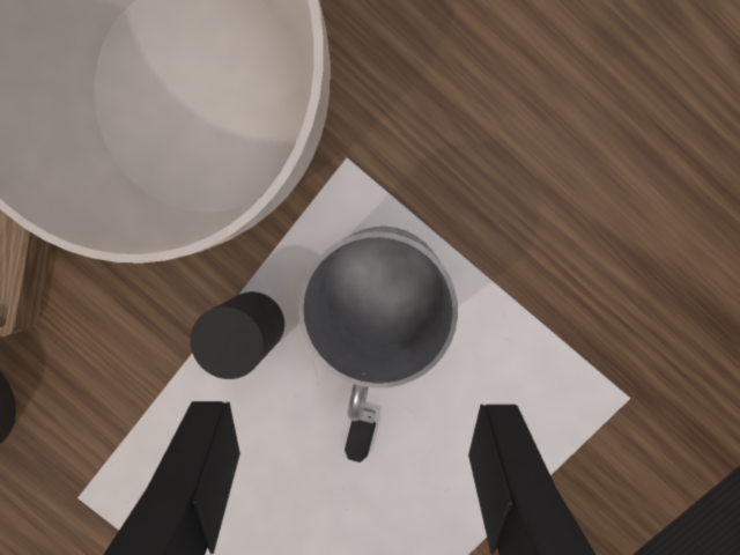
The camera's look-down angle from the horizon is 80 deg.
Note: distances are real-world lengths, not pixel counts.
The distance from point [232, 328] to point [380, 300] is 10.6 centimeters.
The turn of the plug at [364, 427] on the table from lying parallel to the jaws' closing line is 78 deg.
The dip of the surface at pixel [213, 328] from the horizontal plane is 0 deg.
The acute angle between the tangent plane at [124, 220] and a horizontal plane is 75 deg.
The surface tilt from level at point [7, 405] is 90 deg.
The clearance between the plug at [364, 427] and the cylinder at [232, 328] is 7.9 centimeters.
